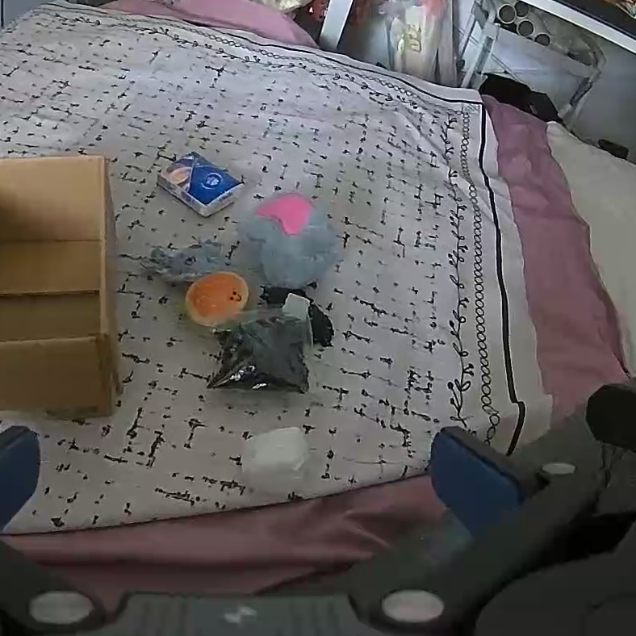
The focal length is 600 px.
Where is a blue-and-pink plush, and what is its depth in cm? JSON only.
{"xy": [290, 240], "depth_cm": 48.6}
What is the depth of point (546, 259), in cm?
63.3
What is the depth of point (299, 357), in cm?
45.5
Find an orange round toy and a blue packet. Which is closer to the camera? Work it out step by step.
Orange round toy: pixel (216, 299), depth ≈ 47.8 cm
Blue packet: pixel (202, 182), depth ≈ 58.7 cm
Depths: 47.8 < 58.7
Answer: orange round toy
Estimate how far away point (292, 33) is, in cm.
100.3
